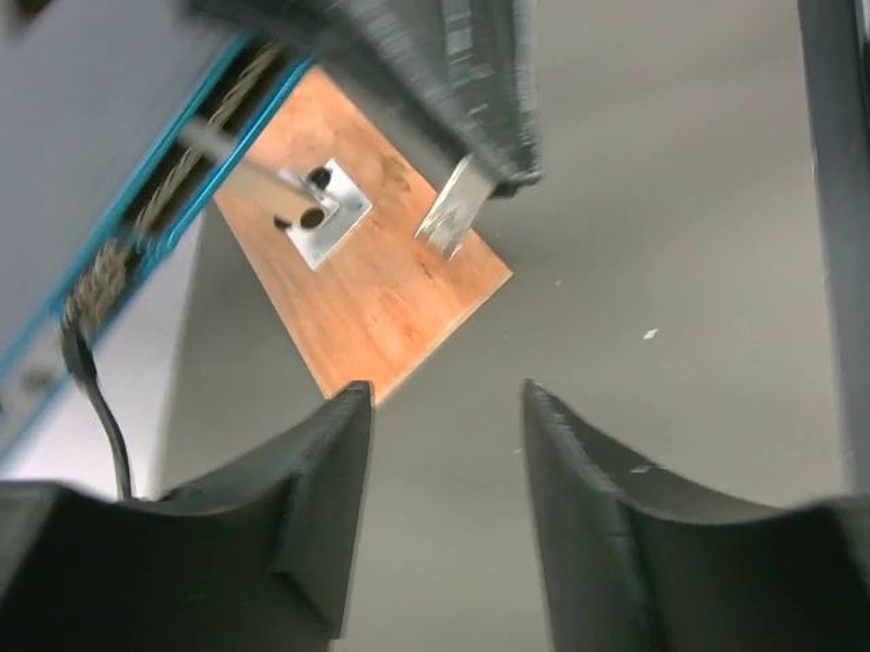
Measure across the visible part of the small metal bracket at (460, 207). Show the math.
Physical size ~ 1.3 cm
Endpoints: (439, 195), (474, 216)
Size in the image = sqrt((474 - 439)**2 + (216 - 195)**2) = 41 px
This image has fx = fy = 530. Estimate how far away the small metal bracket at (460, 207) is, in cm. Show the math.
Distance from the camera = focal length * physical size / size in the image = 530 * 1.3 / 41 = 16.8 cm
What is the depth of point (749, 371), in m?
0.381
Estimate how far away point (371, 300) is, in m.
0.546
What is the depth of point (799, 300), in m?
0.377
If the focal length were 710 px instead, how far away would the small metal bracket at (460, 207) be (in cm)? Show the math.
Distance from the camera = focal length * physical size / size in the image = 710 * 1.3 / 41 = 22.5 cm
